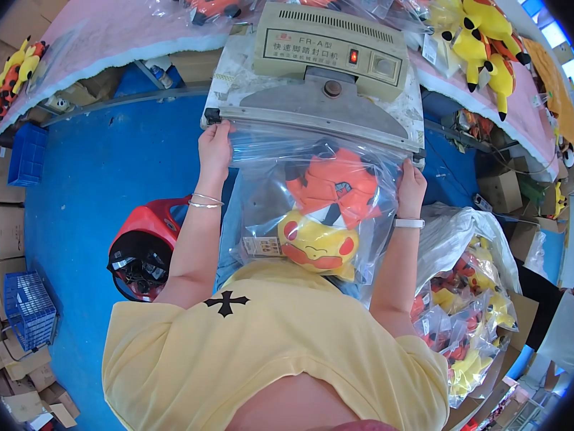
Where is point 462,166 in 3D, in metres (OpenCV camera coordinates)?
(1.197, -0.325, 1.116)

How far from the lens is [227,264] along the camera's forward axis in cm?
51.3

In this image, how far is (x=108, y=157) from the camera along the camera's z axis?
99.5 cm

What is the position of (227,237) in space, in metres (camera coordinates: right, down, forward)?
(-0.147, 0.056, 0.529)

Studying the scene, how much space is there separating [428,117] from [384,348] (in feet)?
4.933

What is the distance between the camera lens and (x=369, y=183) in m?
0.357

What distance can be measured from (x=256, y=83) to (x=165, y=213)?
1.713 ft

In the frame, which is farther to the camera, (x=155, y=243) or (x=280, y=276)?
(x=155, y=243)

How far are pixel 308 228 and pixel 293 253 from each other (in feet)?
0.236

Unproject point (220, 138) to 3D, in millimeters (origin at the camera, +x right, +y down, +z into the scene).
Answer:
(-112, -131, 349)

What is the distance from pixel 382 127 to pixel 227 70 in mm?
339

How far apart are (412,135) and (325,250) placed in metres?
0.319

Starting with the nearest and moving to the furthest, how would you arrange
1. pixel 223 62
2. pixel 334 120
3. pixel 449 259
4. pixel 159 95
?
pixel 334 120
pixel 223 62
pixel 449 259
pixel 159 95

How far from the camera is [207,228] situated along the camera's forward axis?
35.9 cm

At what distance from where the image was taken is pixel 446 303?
2.378 ft

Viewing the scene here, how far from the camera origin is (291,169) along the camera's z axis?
15.81 inches

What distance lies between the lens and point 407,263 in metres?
0.354

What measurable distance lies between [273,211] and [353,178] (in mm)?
146

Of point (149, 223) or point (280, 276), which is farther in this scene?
point (149, 223)

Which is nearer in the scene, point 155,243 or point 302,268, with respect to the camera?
point 302,268

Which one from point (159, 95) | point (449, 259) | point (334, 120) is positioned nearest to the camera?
point (334, 120)

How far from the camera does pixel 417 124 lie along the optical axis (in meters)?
0.414

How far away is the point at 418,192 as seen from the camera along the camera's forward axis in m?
0.362
